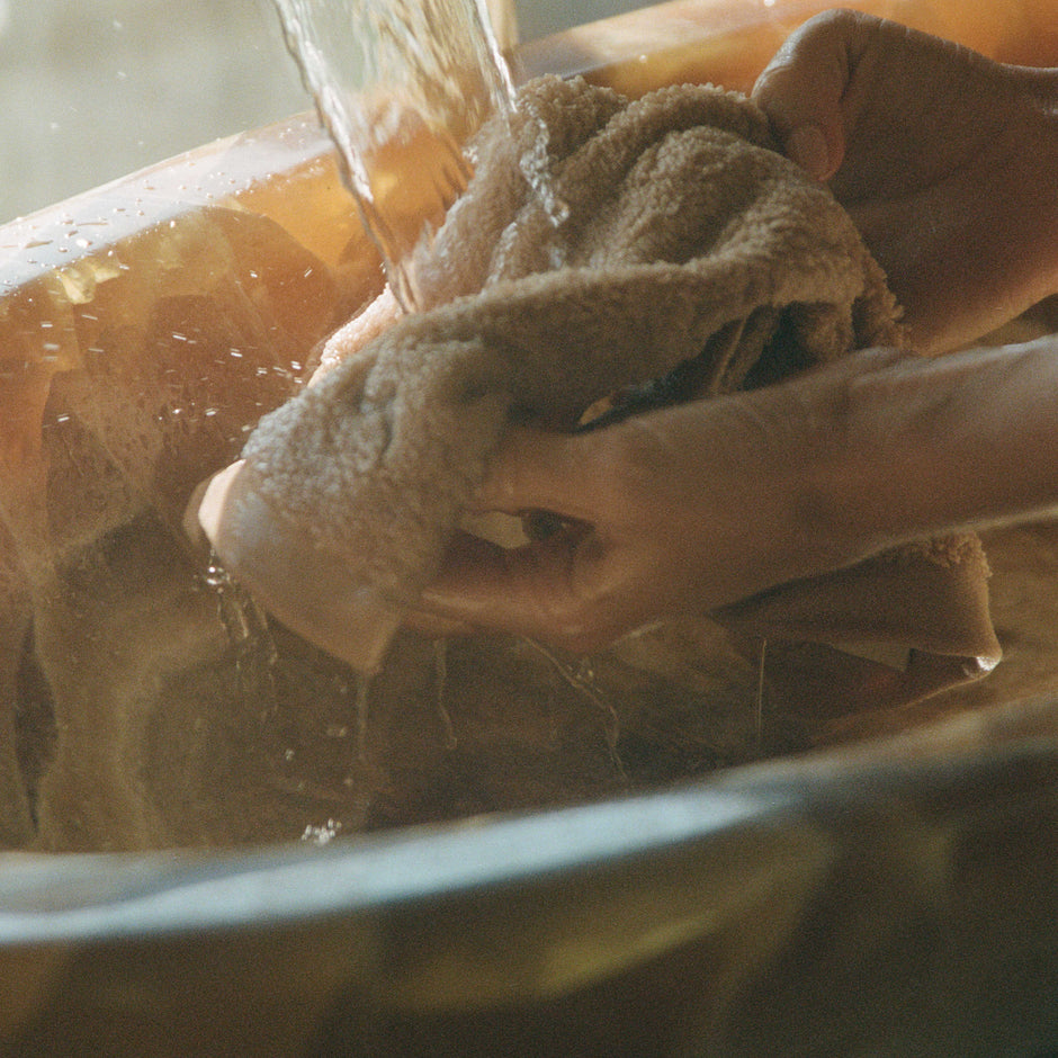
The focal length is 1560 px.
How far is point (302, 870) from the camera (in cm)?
33.2
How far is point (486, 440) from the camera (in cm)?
44.4
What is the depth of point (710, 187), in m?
0.49
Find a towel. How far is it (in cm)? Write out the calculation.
Position in the image: (564, 337)
Edges: (254, 432), (902, 337)
Span in the image = sqrt((902 - 254)**2 + (432 - 337)**2) = 655 px
Real span ~ 20.0 cm
Depth = focal length * real span / span in the image = 1560 * 20.0 / 655 = 47.6 cm
